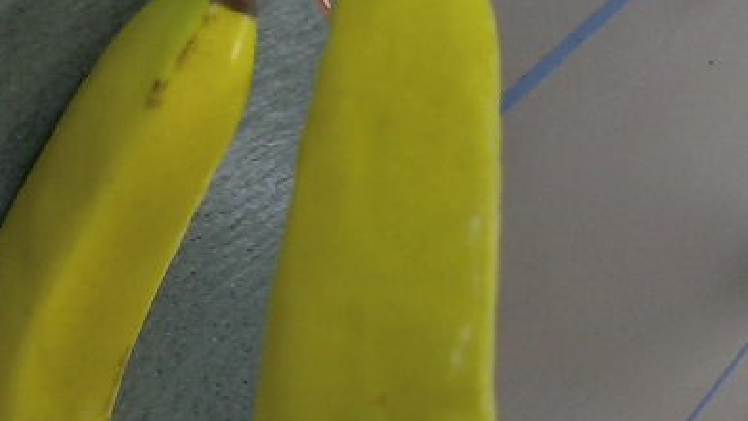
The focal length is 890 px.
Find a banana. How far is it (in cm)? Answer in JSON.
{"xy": [375, 414], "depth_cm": 12.4}
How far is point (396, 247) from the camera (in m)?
0.13
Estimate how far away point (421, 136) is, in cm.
13.7
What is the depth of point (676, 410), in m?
0.66
